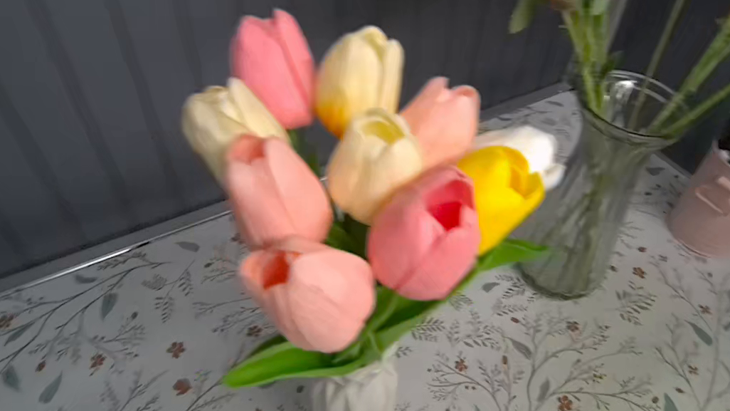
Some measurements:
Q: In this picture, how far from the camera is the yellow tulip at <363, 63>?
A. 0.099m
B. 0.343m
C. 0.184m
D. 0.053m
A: C.
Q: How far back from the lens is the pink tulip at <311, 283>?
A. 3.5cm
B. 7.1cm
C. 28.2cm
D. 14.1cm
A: D.
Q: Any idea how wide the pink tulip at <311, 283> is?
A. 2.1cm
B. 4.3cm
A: B.
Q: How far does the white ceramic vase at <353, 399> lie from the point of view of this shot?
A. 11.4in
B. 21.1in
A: A.
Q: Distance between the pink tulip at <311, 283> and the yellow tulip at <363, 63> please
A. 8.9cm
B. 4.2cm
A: A.
